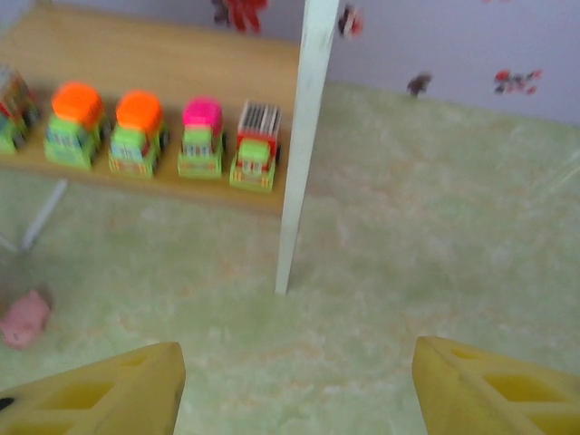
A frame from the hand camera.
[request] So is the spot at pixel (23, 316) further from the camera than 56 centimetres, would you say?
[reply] no
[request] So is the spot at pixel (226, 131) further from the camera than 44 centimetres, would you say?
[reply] no
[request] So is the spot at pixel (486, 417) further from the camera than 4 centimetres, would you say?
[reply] yes
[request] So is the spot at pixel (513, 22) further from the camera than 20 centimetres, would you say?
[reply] yes
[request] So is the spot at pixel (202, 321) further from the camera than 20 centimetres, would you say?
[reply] yes
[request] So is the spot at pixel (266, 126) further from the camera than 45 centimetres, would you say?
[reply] no
